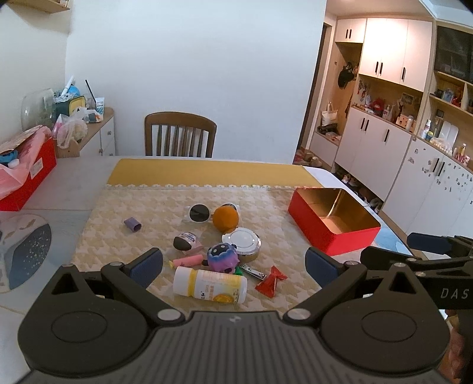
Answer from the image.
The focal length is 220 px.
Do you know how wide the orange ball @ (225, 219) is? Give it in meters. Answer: 0.055 meters
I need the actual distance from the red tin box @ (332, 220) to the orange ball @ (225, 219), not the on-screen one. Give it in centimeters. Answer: 31.3 centimeters
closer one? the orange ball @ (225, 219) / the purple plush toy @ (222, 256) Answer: The purple plush toy
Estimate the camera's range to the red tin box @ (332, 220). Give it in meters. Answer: 0.562 meters
